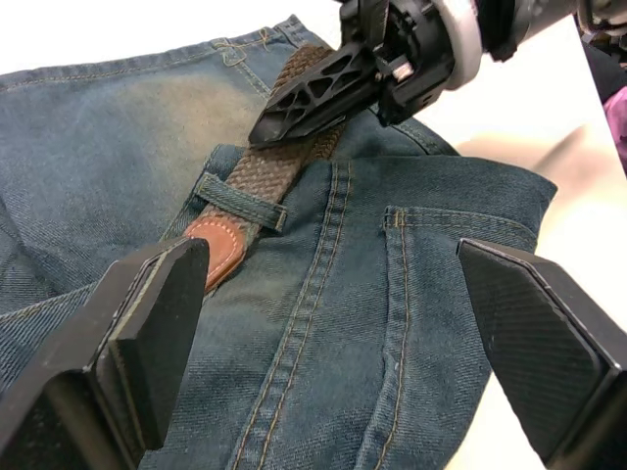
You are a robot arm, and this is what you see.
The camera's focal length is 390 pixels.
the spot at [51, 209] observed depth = 20.2cm.
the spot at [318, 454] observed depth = 14.8cm.
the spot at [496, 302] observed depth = 8.4cm.
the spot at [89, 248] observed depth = 19.5cm.
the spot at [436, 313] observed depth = 18.5cm.
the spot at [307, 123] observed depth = 20.8cm.
